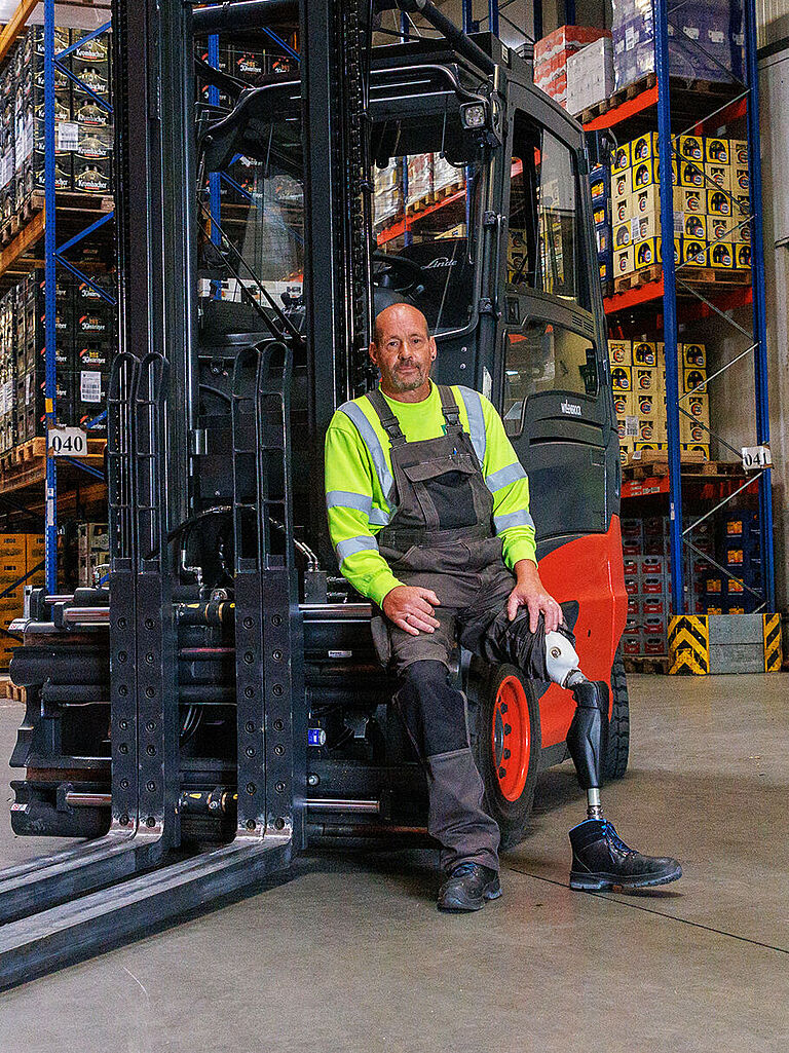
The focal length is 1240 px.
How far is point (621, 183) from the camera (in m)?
11.477
